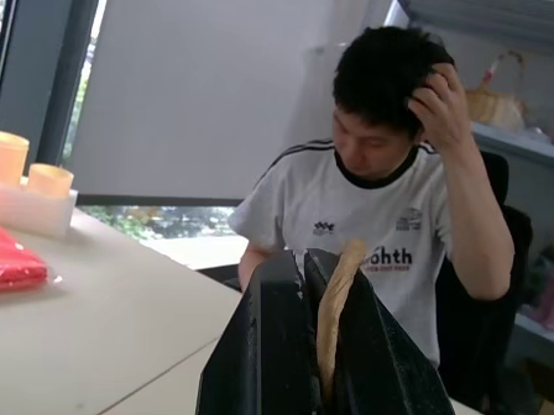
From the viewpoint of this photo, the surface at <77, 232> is 75.6 centimeters away.
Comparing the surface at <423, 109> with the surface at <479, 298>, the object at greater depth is the surface at <479, 298>.
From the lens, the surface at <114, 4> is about 100.6 centimeters away.
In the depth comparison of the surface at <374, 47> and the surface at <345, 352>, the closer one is the surface at <345, 352>.
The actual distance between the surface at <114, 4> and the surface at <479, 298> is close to 91.0 centimeters.
